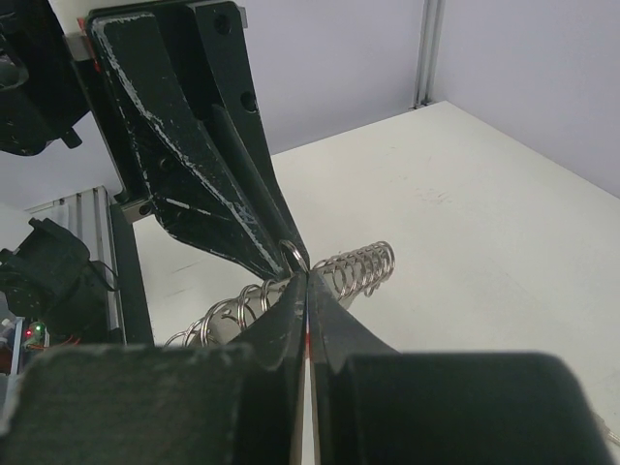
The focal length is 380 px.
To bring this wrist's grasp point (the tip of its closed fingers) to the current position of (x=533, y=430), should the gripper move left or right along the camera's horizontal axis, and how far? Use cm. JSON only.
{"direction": "right", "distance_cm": 1.9}

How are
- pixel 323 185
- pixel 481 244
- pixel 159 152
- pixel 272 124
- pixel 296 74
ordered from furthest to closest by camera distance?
1. pixel 272 124
2. pixel 296 74
3. pixel 323 185
4. pixel 481 244
5. pixel 159 152

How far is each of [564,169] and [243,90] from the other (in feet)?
2.147

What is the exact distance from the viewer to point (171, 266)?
0.549 metres

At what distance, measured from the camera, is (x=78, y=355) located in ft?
0.110

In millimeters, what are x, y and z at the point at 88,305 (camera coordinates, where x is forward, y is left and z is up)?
(463, 275, -84)

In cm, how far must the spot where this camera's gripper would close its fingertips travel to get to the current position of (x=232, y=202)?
4.5

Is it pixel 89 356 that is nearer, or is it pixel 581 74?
pixel 89 356

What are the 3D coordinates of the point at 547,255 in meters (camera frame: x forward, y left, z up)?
(0.507, -0.320, -0.024)

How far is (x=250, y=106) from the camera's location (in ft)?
0.553

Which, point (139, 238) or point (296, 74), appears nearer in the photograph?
point (139, 238)

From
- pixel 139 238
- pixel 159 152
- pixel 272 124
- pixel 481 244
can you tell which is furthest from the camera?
pixel 272 124

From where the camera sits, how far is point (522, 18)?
0.608m

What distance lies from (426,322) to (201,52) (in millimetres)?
390

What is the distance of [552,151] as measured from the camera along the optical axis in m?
0.647

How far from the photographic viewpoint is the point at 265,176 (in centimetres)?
16.8

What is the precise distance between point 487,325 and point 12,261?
0.510 metres

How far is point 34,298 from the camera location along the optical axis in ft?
1.273

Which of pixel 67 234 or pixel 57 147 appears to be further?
pixel 57 147

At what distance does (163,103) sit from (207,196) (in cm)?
4.4

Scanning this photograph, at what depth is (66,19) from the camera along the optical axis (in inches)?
5.36

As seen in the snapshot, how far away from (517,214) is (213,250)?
1.720 ft

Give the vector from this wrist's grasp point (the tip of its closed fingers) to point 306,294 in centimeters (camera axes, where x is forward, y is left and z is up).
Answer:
(-3.0, 0.0, -0.1)

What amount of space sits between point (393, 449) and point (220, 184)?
0.452ft

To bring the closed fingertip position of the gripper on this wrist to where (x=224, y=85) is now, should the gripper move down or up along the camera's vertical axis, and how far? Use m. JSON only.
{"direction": "up", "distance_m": 0.082}

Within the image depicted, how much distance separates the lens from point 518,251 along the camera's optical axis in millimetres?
515

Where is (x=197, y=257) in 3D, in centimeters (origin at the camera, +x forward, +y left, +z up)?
(55.8, 16.8, -2.9)
